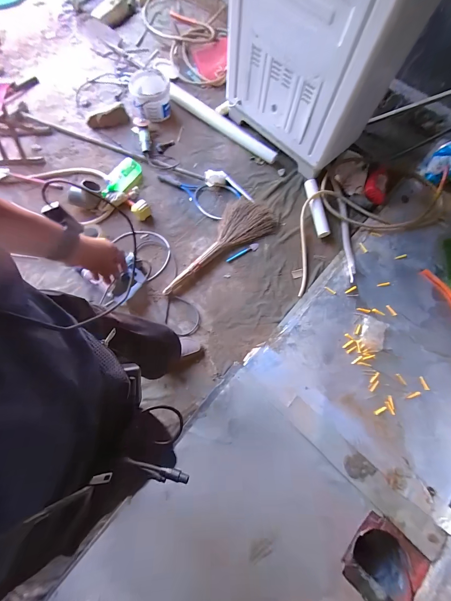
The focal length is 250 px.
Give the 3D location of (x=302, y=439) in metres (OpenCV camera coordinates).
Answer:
(0.310, 0.554, 1.039)

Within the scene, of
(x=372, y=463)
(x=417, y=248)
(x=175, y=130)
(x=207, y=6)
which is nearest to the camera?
(x=372, y=463)

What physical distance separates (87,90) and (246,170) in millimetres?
1229

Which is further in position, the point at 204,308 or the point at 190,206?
the point at 190,206

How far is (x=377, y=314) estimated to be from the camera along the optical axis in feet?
3.96

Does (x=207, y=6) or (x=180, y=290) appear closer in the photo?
(x=180, y=290)

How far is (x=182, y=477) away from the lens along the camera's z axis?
0.966 feet

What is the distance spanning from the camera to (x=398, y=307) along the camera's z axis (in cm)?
121.2

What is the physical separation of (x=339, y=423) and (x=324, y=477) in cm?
20.9

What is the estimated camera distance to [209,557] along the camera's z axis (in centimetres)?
119.0

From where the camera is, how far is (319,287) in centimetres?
124.3

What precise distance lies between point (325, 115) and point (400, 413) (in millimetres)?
1340

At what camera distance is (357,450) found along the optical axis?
1.05 metres

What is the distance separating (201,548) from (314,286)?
52.39 inches

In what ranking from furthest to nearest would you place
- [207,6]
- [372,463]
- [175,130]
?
[207,6], [175,130], [372,463]

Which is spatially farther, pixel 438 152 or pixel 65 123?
pixel 65 123

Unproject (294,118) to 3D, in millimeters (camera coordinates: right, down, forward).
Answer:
(337, -886, 1172)

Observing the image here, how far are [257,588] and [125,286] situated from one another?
1.39 meters

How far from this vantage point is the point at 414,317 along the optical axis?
1.19 m

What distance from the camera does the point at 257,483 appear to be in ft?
3.50

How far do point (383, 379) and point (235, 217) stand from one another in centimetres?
103.5

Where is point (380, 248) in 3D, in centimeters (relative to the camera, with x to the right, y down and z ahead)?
(80.7, -27.5, 128.2)

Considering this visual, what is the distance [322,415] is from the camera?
1083 mm
